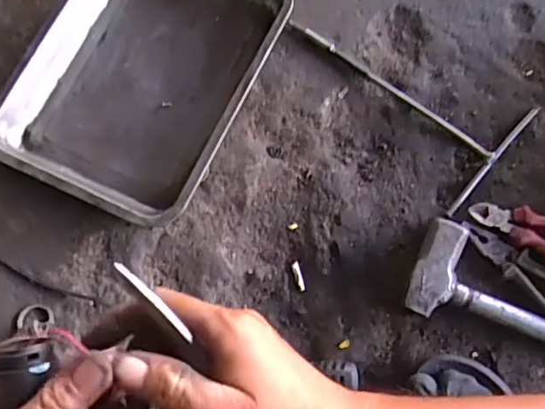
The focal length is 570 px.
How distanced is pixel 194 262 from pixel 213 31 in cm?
29.5

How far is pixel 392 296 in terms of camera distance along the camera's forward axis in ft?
2.115

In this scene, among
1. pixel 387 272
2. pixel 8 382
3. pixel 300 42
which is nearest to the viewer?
pixel 8 382

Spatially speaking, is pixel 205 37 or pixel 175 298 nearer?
pixel 175 298

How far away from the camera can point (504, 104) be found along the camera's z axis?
678mm

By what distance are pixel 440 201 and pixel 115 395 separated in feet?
1.522

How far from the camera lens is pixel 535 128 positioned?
66.2cm

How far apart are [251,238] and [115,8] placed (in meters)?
0.352

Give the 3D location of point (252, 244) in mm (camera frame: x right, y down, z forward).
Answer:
(-23, 49, 686)

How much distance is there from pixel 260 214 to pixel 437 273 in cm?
22.4

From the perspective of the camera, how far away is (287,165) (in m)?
0.702

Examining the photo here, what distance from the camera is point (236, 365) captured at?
29.3 centimetres

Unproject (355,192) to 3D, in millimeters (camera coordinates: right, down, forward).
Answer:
(101, -14, 680)

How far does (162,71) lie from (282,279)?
30.4 cm

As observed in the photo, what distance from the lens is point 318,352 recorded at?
649 mm

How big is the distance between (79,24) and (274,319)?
44.6cm

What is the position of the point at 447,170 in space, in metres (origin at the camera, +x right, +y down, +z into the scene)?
(0.209, -0.040, 0.663)

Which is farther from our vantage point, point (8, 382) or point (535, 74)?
point (535, 74)

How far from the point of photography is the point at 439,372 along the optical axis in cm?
58.8

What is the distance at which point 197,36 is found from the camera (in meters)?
0.738

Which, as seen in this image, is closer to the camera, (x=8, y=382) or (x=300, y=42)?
(x=8, y=382)

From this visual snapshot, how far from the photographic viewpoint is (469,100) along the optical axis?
2.226 feet

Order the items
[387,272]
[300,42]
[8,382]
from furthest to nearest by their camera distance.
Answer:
[300,42]
[387,272]
[8,382]
